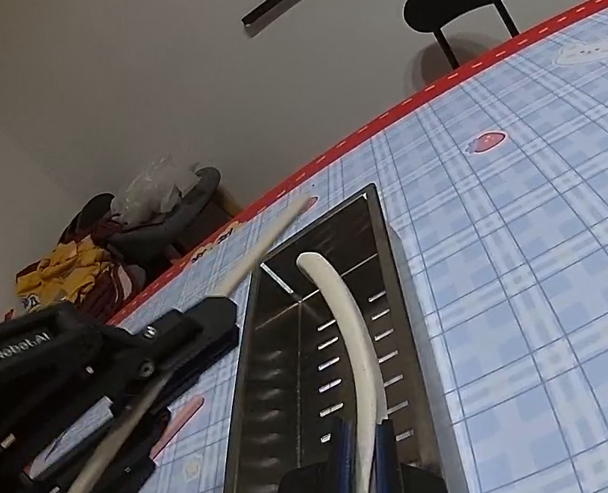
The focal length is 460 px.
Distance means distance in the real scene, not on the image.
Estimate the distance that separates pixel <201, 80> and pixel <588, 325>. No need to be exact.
118 centimeters.
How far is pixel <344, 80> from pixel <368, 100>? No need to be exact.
9 centimeters.
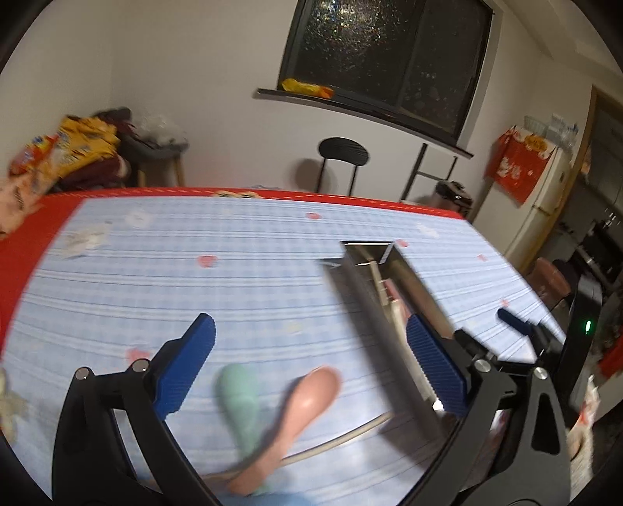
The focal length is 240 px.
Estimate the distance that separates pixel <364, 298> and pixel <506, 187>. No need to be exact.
186 centimeters.
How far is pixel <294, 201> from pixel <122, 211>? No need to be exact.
35 centimeters.
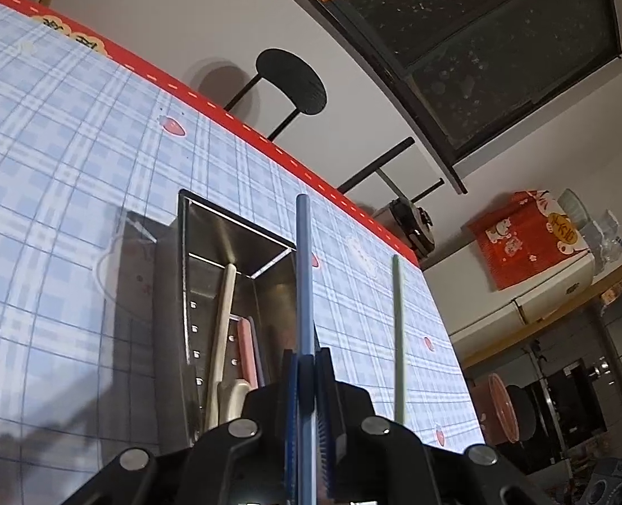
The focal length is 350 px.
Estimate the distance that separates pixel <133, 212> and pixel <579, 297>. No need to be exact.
230 centimeters.
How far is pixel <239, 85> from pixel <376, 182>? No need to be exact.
77 centimeters.
